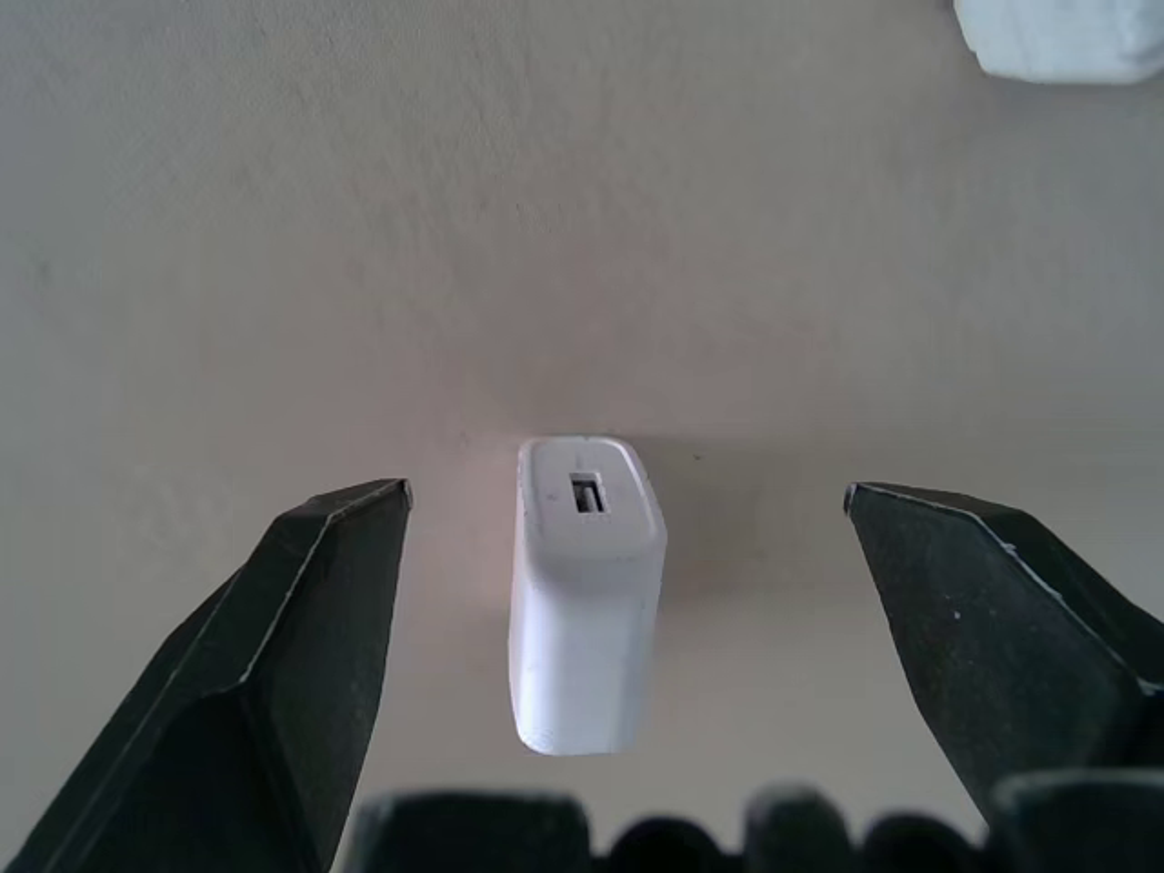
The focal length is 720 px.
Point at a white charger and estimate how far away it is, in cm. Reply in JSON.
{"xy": [582, 610], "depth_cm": 10.0}
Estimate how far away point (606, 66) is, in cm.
11.6
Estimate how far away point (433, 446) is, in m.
0.144
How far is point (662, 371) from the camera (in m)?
0.143
